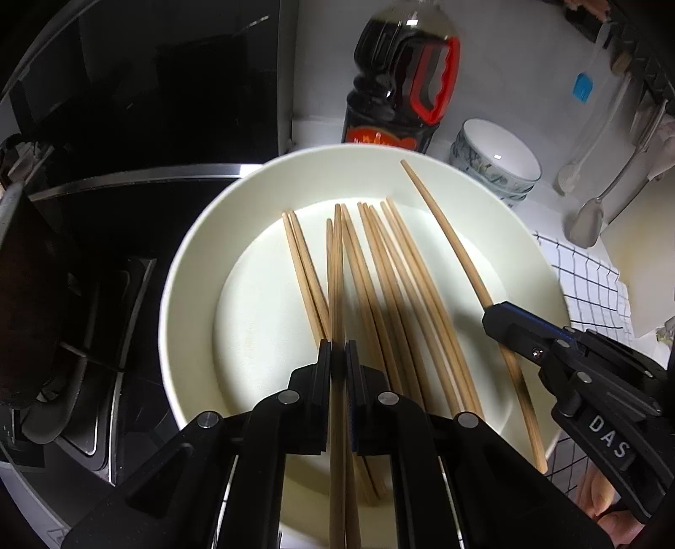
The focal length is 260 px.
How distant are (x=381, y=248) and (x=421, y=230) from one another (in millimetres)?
54

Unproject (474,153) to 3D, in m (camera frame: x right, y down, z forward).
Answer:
(0.151, -0.142, 0.232)

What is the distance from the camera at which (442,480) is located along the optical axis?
4.4cm

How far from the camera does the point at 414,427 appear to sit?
6.4 centimetres

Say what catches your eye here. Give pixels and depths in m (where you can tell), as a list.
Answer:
- white plate (194,270): 0.148 m
- dark sauce bottle (401,80): 0.175 m
- spatula (589,216)

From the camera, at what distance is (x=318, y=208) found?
0.770 feet

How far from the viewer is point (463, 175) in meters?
0.207

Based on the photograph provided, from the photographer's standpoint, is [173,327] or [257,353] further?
[257,353]

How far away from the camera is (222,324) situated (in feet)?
0.573

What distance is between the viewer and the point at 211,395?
0.453 ft

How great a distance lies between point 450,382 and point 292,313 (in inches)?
5.14

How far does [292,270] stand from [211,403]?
11.8 cm

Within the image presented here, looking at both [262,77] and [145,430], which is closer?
[145,430]

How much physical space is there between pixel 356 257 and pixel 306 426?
6.26 inches

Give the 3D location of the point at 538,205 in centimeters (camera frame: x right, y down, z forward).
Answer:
(37.4, -14.4, 36.0)

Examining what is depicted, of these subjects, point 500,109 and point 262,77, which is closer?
point 262,77

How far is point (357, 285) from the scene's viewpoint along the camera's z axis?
20.1 centimetres

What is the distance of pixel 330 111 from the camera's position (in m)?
0.296
